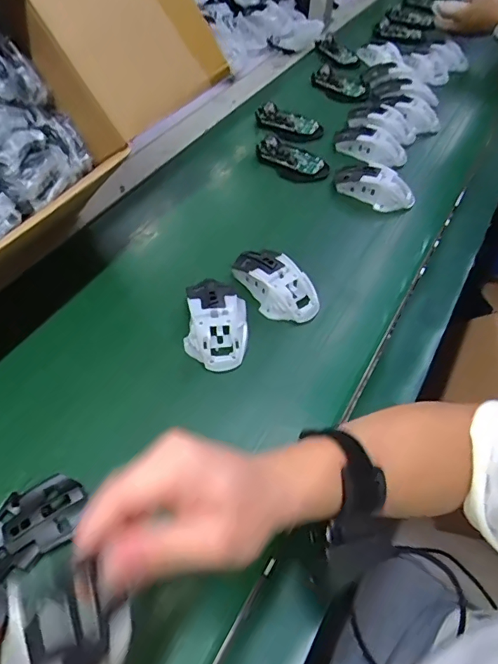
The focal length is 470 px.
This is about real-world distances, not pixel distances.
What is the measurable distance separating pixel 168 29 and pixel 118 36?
5.3 cm

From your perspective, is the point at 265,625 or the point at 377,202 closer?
the point at 265,625

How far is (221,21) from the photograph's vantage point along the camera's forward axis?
96.2cm

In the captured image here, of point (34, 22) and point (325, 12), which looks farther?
point (325, 12)

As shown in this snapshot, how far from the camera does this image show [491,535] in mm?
364

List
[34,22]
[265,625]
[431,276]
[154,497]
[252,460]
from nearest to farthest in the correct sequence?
[154,497] < [252,460] < [265,625] < [34,22] < [431,276]

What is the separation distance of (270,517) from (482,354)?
873 millimetres

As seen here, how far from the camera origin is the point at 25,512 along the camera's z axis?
14.66 inches

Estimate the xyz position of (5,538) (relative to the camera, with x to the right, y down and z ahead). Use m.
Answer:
(-0.189, 0.160, 0.363)

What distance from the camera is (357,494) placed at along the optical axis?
332mm

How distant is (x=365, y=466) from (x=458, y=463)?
0.086 metres

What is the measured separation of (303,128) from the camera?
0.749 m

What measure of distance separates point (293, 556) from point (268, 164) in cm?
53.7

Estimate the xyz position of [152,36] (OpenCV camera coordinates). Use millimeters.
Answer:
(-103, -316, 502)

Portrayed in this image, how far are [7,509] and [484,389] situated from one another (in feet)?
3.073

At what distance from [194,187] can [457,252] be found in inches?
35.05

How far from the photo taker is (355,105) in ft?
2.599

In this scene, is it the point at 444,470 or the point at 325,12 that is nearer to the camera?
the point at 444,470

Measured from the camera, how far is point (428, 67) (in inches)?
33.91

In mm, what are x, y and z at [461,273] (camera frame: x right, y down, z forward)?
(264, -73, 582)

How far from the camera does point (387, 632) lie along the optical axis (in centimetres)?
48.4

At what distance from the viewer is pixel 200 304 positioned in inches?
19.14

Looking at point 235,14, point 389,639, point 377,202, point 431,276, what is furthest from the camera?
point 235,14
